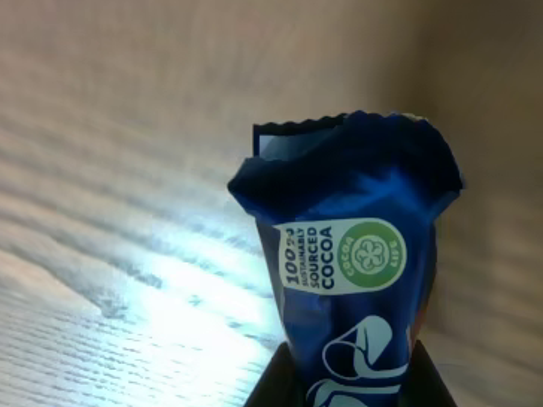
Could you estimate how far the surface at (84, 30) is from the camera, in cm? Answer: 17.9 cm
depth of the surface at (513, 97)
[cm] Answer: 15.8 cm
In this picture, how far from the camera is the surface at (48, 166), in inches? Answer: 7.5 in
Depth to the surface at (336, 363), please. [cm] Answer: 7.6 cm
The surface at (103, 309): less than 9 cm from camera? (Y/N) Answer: N
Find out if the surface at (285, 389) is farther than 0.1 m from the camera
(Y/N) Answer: N
